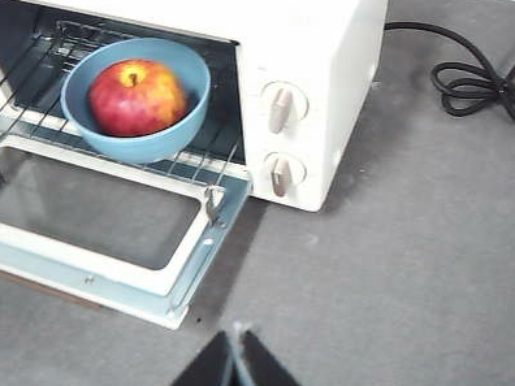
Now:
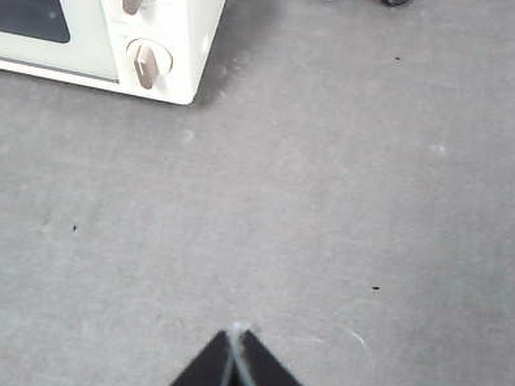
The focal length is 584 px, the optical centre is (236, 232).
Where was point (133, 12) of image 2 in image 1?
[277, 131]
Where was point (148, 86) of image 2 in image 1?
[281, 194]
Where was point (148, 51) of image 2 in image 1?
[285, 163]
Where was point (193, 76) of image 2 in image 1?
[323, 187]
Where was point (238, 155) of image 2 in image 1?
[360, 263]
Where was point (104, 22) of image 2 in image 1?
[248, 136]
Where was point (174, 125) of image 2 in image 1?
[300, 229]
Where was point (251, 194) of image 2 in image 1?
[371, 303]
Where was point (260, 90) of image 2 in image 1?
[386, 201]
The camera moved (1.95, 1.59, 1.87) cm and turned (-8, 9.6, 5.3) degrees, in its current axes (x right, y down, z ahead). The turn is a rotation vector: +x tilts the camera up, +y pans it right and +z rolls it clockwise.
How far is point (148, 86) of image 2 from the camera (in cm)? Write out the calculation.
In image 1: (281, 194)
Lens distortion: small
Corrected for the turn = (281, 194) rotated by (8, -9.6, -5.3) degrees = (175, 111)
Shift in x = 175 − 148 = 27 px
Pixels from centre = 175 − 236 = -61 px
Depth = (focal length × move right − pixels from centre × move ahead) ÷ shift = (584 × 1.95 − (-61) × 1.87) ÷ 27 = (1138.8 − (-114.07)) ÷ 27 = 1252.87 ÷ 27 = 46.4 cm
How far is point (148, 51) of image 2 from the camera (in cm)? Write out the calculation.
In image 1: (285, 163)
Lens distortion: small
Corrected for the turn = (285, 163) rotated by (8, -9.6, -5.3) degrees = (176, 78)
Shift in x = 176 − 148 = 28 px
Pixels from centre = 176 − 236 = -60 px
Depth = (focal length × move right − pixels from centre × move ahead) ÷ shift = (584 × 1.95 − (-60) × 1.87) ÷ 28 = (1138.8 − (-112.2)) ÷ 28 = 1251 ÷ 28 = 44.7 cm
